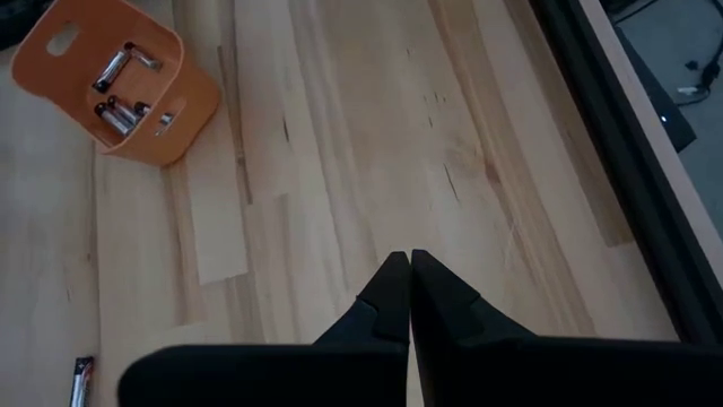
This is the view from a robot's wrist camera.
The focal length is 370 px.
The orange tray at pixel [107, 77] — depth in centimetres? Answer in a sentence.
It's about 33.9 cm away.

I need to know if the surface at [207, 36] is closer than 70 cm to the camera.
yes

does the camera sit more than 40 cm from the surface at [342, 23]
no

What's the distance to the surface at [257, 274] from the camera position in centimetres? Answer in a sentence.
It's 27.0 cm away.

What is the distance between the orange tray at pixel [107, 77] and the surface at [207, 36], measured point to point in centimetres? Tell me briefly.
Around 10.1 cm.

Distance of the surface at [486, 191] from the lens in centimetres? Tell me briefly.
Around 24.6 cm.

